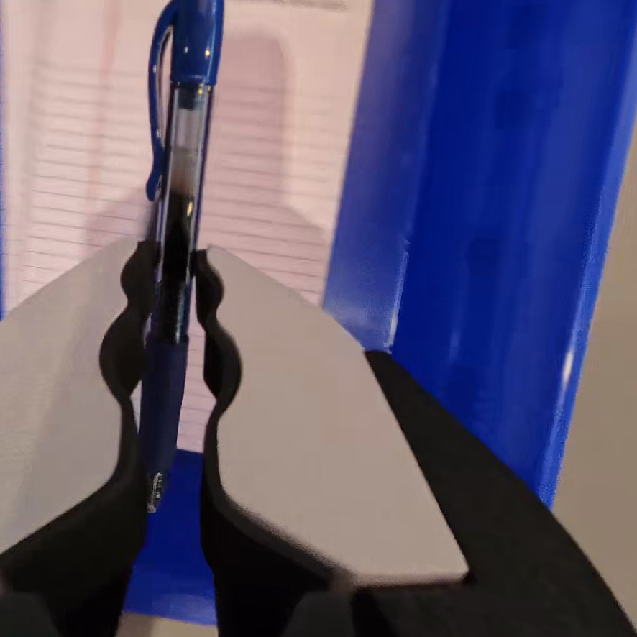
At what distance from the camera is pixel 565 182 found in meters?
0.170

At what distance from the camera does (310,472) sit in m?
0.076

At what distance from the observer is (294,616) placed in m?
0.060

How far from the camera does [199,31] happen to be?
118 millimetres

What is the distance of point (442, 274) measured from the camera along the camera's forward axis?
225mm
